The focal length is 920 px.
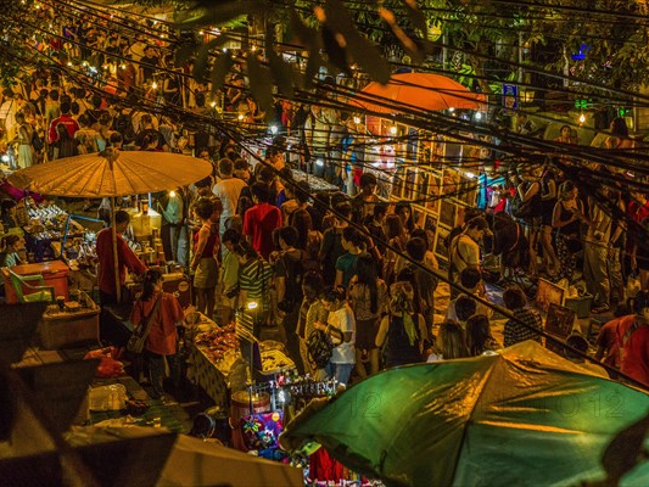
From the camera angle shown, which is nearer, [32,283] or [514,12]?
[32,283]

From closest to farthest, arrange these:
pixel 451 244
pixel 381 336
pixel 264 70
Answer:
1. pixel 264 70
2. pixel 381 336
3. pixel 451 244

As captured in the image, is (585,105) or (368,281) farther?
(585,105)

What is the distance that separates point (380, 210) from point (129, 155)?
10.5 feet

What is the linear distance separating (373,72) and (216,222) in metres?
8.35

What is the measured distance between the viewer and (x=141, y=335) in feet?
29.3

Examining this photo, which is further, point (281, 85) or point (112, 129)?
point (112, 129)

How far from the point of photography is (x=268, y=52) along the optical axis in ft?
9.37

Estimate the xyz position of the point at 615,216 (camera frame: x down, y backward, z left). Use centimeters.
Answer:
(-10, -351, -111)

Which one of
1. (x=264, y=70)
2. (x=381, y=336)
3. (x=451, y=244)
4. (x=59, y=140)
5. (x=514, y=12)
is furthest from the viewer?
(x=59, y=140)

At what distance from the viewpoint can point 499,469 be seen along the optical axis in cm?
430

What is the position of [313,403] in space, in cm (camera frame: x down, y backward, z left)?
(94, -539, 6)

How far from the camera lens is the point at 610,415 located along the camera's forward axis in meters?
4.46

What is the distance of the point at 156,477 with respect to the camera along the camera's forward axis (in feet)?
8.33

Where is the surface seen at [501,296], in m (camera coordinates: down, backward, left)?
(0.68, -11.85, -2.27)

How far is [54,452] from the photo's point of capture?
88.1 inches

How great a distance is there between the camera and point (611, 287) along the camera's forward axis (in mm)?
11473

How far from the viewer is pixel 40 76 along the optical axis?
19874 millimetres

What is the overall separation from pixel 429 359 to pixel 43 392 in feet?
17.4

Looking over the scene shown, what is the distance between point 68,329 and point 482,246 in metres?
5.56

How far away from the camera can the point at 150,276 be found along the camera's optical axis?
28.9 ft

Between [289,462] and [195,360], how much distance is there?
268 cm

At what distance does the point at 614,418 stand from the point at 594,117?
1310cm
